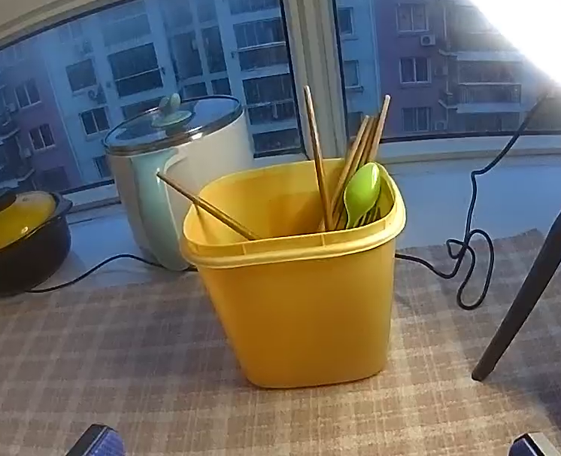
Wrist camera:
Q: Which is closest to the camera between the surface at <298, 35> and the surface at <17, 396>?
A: The surface at <17, 396>.
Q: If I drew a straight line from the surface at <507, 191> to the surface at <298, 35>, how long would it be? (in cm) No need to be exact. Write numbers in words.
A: Thirty-five centimetres.
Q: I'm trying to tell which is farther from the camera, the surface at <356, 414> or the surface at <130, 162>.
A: The surface at <130, 162>.
